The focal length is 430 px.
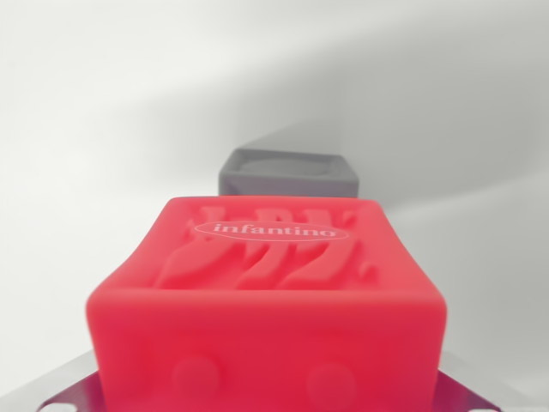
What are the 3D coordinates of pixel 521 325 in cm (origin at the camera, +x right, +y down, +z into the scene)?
(13.2, 6.5, 24.1)

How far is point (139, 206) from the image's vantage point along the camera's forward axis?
0.737ft

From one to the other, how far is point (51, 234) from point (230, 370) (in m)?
0.194

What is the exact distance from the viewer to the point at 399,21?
0.646 ft

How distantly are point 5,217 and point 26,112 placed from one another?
0.057m

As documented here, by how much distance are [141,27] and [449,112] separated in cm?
14.8

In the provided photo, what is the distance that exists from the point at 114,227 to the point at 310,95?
12.1cm

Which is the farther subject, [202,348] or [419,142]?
[419,142]

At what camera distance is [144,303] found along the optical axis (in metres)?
0.069

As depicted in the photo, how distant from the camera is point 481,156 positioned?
214 mm

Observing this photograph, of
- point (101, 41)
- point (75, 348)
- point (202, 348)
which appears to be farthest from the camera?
point (75, 348)

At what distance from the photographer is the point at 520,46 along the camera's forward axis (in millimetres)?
199

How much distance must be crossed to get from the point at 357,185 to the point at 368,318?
0.102 meters

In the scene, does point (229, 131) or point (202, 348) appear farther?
point (229, 131)

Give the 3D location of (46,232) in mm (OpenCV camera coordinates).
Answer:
(-123, 13, 229)

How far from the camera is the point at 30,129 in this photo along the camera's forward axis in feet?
0.702

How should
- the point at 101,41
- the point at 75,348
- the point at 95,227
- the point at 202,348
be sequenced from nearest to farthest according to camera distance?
the point at 202,348
the point at 101,41
the point at 95,227
the point at 75,348

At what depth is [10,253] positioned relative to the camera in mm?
233

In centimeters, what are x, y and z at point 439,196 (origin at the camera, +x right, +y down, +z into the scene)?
(8.0, -0.6, 22.0)

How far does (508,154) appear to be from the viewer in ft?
0.701

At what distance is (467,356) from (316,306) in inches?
8.46

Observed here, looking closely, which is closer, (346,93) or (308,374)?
(308,374)

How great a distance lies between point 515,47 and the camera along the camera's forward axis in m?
0.200
